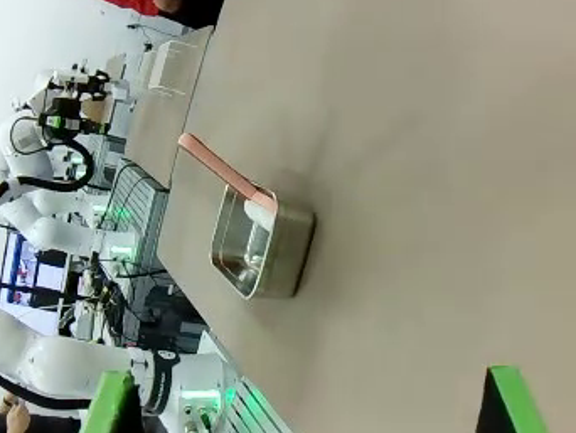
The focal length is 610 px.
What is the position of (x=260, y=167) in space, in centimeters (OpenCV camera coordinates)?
(-4.0, -7.0, 88.0)

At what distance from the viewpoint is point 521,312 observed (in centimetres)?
40.5

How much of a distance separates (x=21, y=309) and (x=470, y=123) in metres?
3.042

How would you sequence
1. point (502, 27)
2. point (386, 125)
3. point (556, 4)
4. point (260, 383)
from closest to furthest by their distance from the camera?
point (556, 4) → point (502, 27) → point (386, 125) → point (260, 383)

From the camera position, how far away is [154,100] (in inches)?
99.84

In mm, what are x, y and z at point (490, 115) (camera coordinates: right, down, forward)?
(164, -83, 475)

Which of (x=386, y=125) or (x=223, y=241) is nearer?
(x=386, y=125)

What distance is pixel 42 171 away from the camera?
1323mm

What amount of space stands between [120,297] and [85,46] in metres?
3.052

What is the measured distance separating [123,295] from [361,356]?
1802mm

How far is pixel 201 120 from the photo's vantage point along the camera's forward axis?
3.927ft

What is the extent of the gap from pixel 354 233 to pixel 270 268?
0.352 feet

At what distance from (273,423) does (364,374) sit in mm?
487

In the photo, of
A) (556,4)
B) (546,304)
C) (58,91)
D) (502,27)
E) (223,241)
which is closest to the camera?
(546,304)

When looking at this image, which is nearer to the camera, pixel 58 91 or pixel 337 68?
pixel 337 68

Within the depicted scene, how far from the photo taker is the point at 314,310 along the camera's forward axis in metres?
0.660

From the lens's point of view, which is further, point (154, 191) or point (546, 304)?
point (154, 191)

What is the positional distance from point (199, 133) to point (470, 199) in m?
0.799

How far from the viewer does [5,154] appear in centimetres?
124.2

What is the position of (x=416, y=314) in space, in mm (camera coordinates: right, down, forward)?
(109, 83, 507)

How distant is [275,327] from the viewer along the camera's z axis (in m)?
0.732

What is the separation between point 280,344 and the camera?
0.713 metres

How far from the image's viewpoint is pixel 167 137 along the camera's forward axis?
2.211 m
